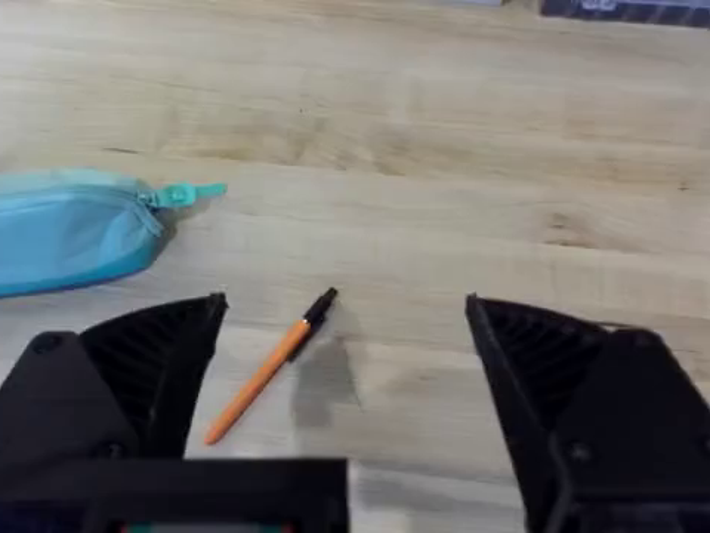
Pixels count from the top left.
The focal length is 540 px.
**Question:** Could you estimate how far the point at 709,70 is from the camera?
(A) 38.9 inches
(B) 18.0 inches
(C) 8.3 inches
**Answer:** (B)

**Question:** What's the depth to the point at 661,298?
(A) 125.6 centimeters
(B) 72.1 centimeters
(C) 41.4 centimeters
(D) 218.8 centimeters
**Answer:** (C)

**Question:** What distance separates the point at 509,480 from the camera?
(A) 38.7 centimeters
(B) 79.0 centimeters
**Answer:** (A)

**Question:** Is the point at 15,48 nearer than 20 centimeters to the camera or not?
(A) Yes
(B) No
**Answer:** (B)

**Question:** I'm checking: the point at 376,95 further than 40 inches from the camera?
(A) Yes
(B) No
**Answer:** (B)

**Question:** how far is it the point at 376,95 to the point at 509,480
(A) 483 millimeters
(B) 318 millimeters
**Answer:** (B)

